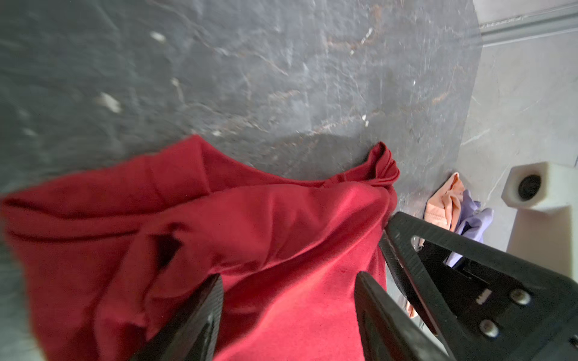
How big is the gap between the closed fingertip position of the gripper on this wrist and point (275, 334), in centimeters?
5.6

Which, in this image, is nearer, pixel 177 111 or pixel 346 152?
pixel 177 111

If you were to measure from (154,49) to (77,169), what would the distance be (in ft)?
0.146

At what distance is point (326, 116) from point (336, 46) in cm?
4.2

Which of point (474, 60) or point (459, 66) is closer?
point (459, 66)

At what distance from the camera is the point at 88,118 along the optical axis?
63mm

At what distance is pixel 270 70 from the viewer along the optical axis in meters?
0.103

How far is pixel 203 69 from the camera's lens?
0.270ft

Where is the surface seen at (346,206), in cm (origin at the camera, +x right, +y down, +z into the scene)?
(3.4, 1.9, 12.0)

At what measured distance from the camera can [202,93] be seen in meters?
0.083

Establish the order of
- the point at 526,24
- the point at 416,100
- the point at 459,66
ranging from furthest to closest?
the point at 526,24 → the point at 459,66 → the point at 416,100

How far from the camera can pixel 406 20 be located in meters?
0.189

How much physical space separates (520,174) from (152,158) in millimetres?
234

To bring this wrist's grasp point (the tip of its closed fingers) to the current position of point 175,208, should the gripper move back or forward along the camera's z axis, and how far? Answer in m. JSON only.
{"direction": "back", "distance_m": 0.017}

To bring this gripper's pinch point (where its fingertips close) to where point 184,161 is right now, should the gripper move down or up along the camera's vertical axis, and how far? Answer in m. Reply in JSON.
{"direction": "up", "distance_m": 0.055}

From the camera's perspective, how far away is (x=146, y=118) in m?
0.073

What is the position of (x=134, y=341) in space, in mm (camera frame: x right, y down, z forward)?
(-58, 59, 75)

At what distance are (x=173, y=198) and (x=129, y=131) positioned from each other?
0.087 feet

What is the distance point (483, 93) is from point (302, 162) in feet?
2.031

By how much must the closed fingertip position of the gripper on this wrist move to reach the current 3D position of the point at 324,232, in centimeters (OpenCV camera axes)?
(2.0, -2.0, 1.6)

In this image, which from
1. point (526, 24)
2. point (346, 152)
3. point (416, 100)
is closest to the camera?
point (346, 152)

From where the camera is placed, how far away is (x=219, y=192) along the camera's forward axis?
8.9 centimetres

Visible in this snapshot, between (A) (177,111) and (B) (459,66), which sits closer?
(A) (177,111)

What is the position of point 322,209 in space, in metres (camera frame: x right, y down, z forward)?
(0.019, 0.020, 0.112)

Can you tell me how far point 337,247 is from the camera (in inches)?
4.79

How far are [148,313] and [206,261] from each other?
0.98 inches

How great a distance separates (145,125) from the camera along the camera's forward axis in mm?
73
